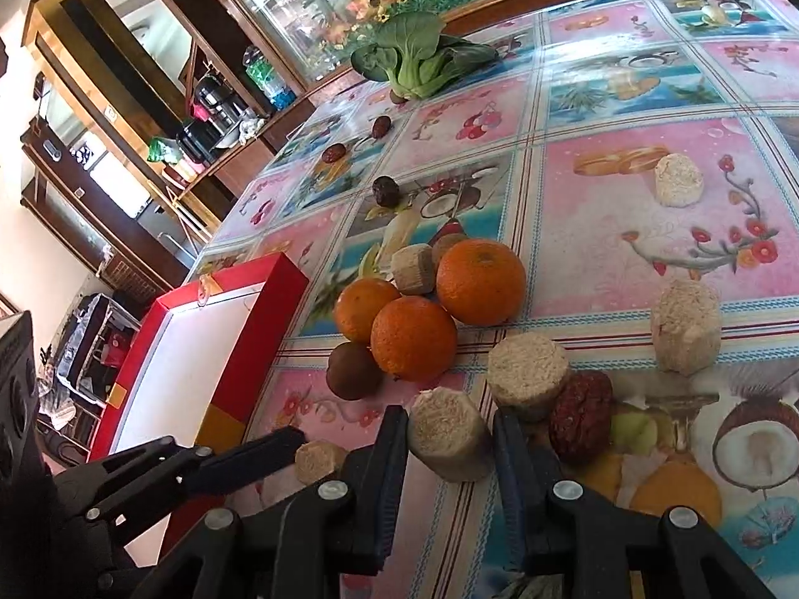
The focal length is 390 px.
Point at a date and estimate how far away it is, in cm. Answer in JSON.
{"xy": [582, 416], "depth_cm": 10.7}
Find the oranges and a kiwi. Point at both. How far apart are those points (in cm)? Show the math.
Oranges: pixel (413, 339), depth: about 13.9 cm
Kiwi: pixel (354, 371), depth: about 15.7 cm
Offset across the image: about 3.1 cm
Depth offset = 15.7 - 13.9 = 1.8 cm
Distance = sqrt(offset across the image^2 + depth offset^2) = sqrt(3.1^2 + 1.8^2) = 3.6 cm
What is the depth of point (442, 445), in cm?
10.8
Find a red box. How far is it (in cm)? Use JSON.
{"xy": [254, 332], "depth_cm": 21.1}
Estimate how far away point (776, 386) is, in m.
0.089
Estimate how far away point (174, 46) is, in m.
2.843
